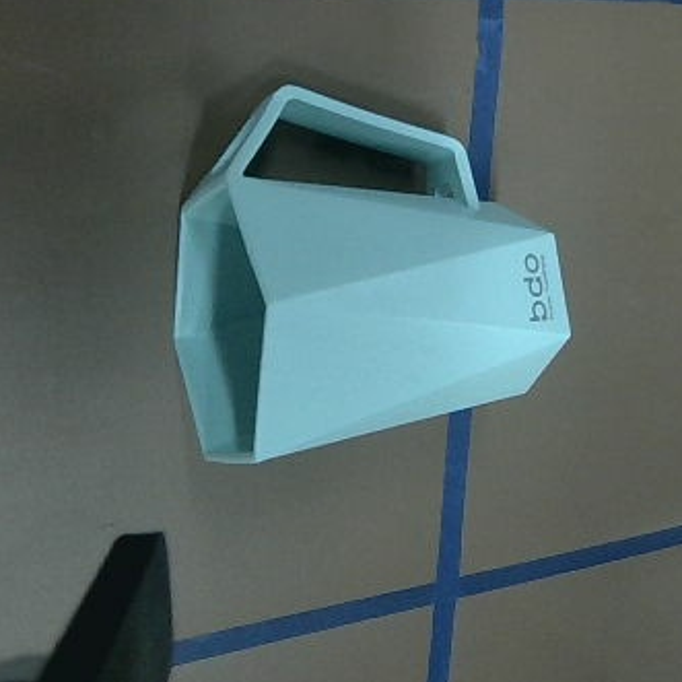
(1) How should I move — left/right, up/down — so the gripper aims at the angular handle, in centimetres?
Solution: Correction is 3.8 cm to the left and 7.3 cm up.
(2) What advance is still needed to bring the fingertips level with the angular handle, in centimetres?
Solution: Around 11.0 cm forward.
